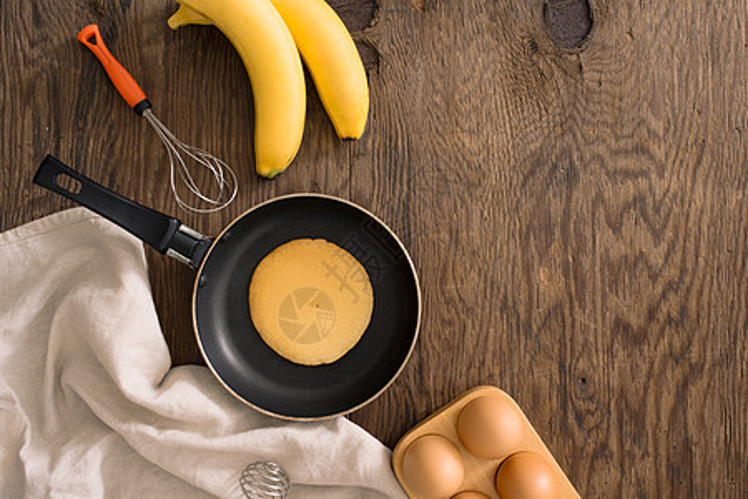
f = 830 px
Operator: Where along the depth axis is the frying pan @ (233, 290), counting from the camera? Round it.
Robot: about 61 centimetres
Operator: How far apart are the orange whisk handle @ (115, 70) and the golden pancake @ (311, 301) in real space, point to point? Round it.
Robot: about 22 centimetres
Operator: How far is the pan handle @ (125, 213) to the egg @ (489, 428)? Round it.
Robot: about 28 centimetres
